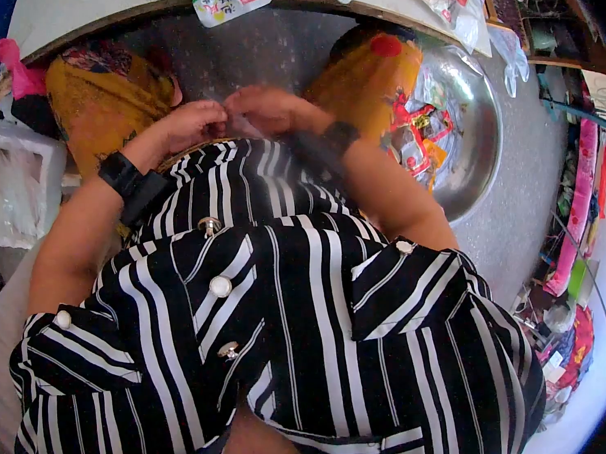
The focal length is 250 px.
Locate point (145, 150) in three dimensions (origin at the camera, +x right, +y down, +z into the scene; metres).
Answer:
(-0.179, -0.089, 0.236)

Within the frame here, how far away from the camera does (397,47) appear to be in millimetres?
265

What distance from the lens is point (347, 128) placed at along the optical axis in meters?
0.30

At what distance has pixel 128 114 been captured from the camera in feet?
0.81

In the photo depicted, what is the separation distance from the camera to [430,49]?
25.23 inches

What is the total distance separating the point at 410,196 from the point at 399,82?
16.3cm

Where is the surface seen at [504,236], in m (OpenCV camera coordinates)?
(1.333, 0.070, 1.236)

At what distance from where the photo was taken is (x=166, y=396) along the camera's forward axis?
0.299 ft

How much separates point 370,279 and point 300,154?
18.9 centimetres

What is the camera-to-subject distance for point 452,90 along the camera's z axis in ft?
2.56

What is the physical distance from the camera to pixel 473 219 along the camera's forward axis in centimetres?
109.6

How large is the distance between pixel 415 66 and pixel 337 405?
404mm

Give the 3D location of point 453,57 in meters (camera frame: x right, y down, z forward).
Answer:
(0.563, -0.585, 0.609)

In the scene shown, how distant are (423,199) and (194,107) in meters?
0.31

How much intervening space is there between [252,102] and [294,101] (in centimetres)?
5.6

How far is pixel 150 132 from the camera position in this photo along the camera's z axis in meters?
0.24

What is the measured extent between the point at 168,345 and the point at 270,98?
305 millimetres

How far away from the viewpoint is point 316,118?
0.989 feet
